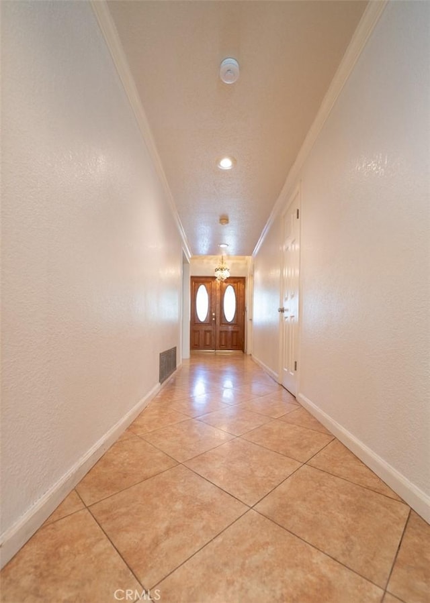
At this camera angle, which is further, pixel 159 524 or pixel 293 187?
pixel 293 187

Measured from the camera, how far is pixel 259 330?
502 cm

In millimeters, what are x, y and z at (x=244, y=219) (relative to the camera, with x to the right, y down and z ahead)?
(484, -1328, 4023)

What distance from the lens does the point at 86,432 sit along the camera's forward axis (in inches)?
48.2

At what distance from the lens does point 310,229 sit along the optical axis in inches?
88.4

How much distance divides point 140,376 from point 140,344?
0.27 meters

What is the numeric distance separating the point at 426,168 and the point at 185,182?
8.04ft

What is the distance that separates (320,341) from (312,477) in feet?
3.24

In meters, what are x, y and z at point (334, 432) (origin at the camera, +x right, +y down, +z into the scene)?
(0.80, 0.88, 1.67)

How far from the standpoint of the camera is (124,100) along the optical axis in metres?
1.67

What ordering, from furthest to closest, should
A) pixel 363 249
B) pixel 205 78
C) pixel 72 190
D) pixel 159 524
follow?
pixel 205 78 → pixel 363 249 → pixel 72 190 → pixel 159 524

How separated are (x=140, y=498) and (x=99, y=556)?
0.92ft

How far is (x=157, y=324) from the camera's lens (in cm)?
269

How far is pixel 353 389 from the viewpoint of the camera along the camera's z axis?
1.46 meters

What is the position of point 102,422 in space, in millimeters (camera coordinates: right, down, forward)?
(-634, 685, 1399)

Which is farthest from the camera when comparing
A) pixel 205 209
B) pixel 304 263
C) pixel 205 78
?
pixel 205 209

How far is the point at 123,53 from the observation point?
1.50 meters

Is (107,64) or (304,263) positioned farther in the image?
(304,263)

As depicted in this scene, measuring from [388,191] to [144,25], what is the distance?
1571mm

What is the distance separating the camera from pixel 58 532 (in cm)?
87

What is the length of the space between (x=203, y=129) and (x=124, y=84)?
0.68m

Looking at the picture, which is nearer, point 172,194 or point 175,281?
point 172,194

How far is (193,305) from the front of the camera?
23.2 feet
